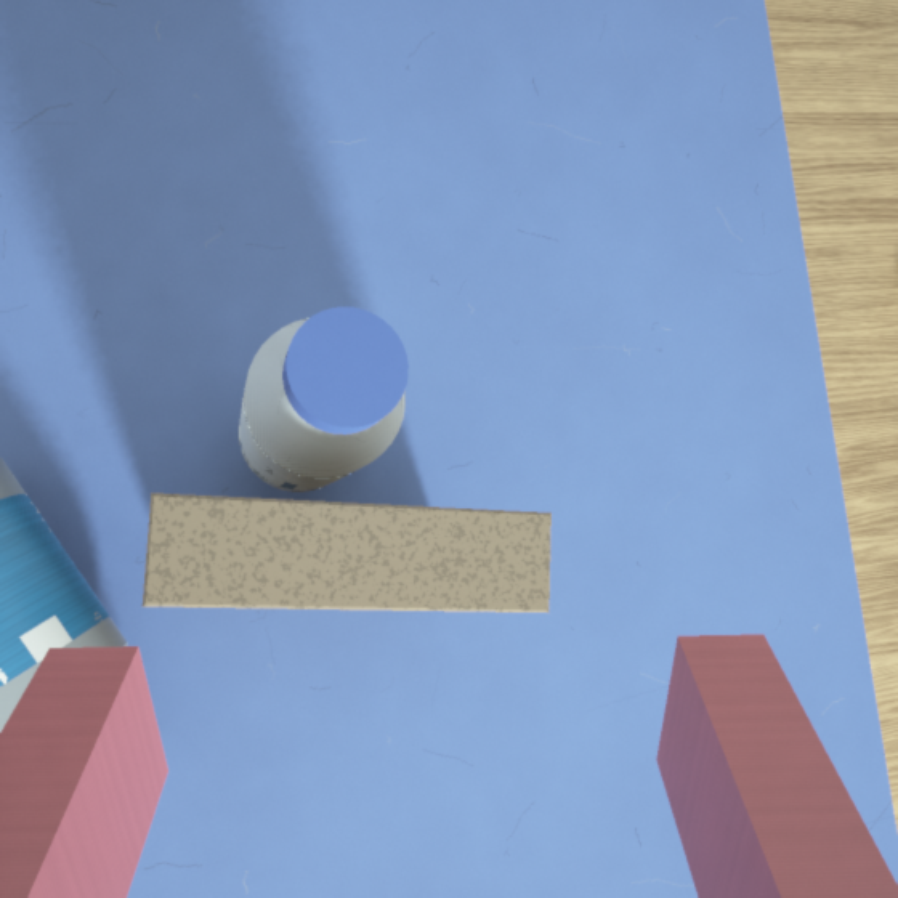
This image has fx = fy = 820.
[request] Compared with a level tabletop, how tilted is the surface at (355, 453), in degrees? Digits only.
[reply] 69
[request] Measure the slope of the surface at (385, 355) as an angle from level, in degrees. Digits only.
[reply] 0
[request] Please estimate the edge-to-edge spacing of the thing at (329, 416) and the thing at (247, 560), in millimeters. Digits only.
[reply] 9
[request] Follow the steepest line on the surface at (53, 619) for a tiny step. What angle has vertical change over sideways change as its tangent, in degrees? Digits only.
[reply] 38
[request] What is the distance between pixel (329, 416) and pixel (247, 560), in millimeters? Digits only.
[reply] 40
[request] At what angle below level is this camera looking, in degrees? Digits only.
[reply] 74
